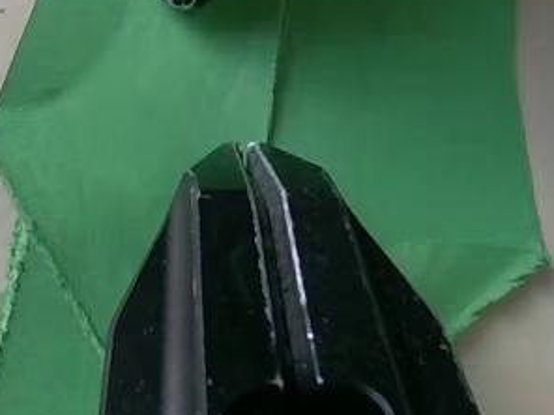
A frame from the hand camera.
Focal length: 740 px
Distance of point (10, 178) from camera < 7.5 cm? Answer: No
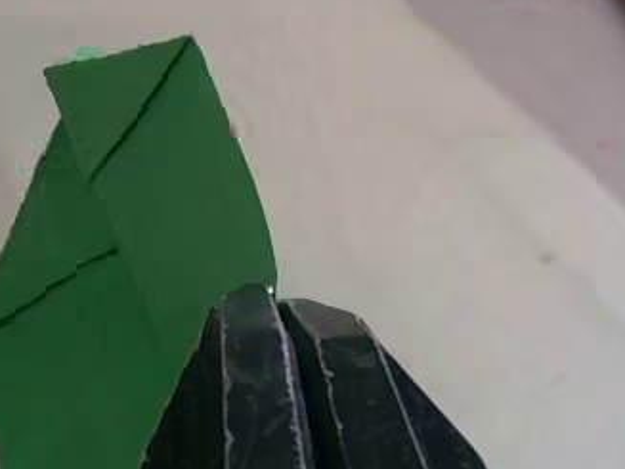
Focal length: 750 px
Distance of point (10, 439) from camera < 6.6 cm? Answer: No
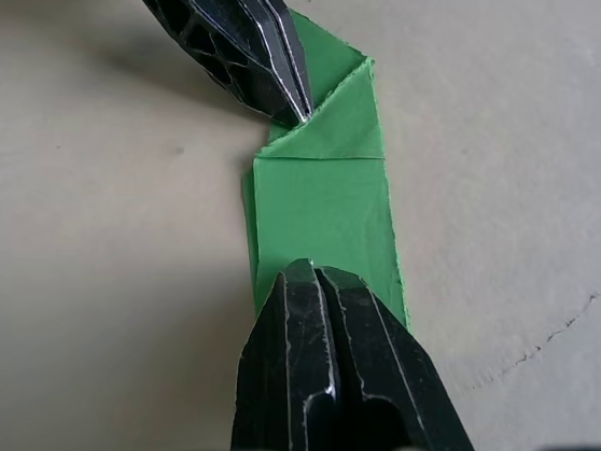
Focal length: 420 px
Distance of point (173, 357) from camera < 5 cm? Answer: No
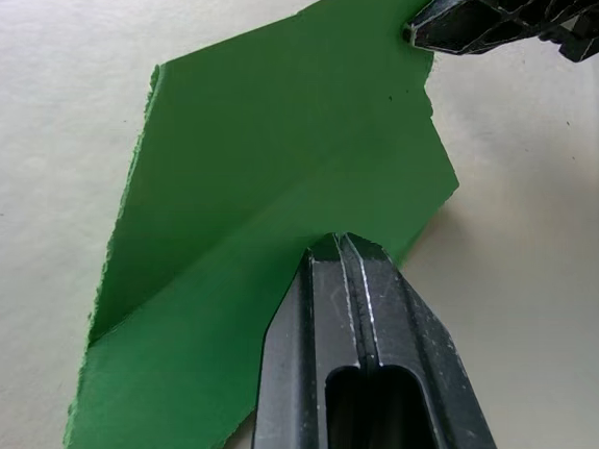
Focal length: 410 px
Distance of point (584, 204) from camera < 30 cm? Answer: Yes
